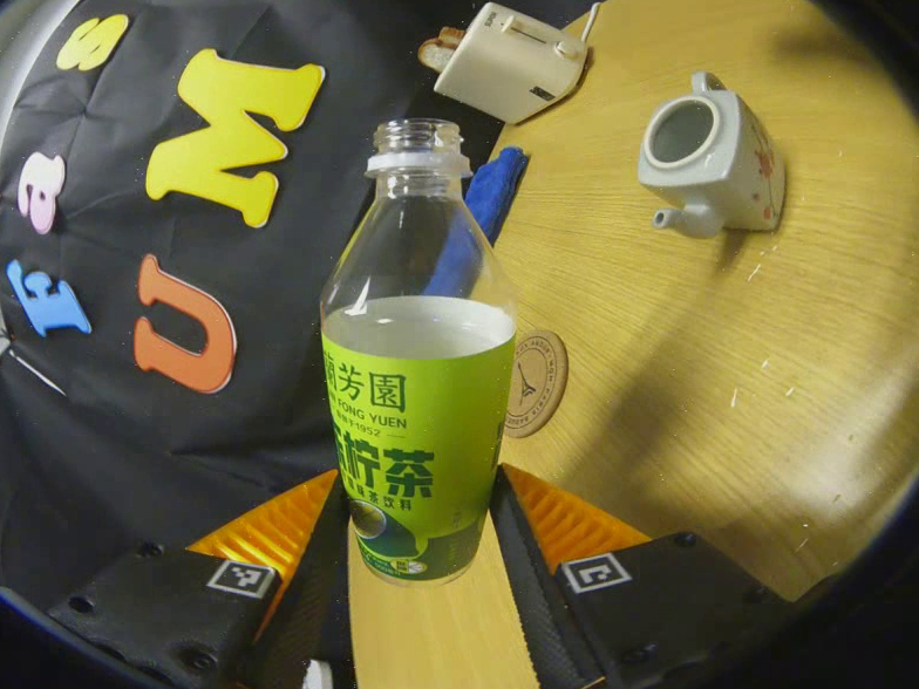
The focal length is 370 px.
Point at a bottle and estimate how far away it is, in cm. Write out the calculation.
Position in the image: (417, 297)
Edges: (324, 352), (512, 352)
Apparent size = 512 - 324 = 188 px
Actual size ≈ 5.1 cm
Depth = focal length · actual size / apparent size = 370 · 5.1 / 188 = 10.0 cm
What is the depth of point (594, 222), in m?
0.27
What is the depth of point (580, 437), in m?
0.21
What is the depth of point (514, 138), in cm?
54.3
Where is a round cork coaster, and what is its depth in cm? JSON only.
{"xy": [537, 384], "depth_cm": 26.8}
